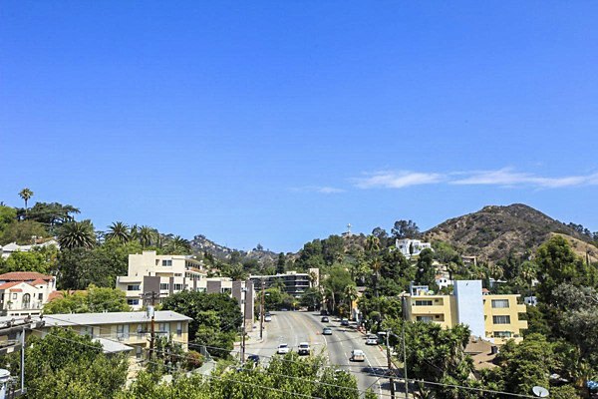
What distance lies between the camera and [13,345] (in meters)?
37.8

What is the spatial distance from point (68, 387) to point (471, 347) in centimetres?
4638

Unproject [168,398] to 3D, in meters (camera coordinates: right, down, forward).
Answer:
(-6.95, 10.62, 28.66)

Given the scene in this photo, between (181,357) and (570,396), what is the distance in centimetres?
3897

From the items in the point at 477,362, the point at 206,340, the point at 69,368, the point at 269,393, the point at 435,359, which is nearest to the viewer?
the point at 269,393

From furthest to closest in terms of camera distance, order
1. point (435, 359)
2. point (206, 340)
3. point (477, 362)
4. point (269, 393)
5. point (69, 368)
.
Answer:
point (206, 340), point (477, 362), point (435, 359), point (69, 368), point (269, 393)

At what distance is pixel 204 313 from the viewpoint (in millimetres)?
77125

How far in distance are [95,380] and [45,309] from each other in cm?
4744

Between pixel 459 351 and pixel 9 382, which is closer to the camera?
pixel 9 382

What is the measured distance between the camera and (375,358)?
71.3 meters

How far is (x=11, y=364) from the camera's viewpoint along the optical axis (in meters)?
37.6

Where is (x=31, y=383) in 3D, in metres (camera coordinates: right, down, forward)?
(-17.72, 12.18, 35.53)

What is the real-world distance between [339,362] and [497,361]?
21493 mm

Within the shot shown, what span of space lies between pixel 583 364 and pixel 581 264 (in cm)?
2969

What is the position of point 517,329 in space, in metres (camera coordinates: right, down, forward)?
(32.54, 19.35, 79.81)

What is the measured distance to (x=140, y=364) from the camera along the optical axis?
2320 inches

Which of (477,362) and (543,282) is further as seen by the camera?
(543,282)

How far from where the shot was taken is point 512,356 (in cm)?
4388

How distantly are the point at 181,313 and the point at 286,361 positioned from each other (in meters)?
47.5

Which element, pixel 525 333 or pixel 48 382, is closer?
pixel 48 382

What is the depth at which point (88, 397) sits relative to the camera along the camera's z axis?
1210 inches

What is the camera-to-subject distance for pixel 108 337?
2415 inches

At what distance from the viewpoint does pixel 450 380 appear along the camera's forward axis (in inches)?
1663
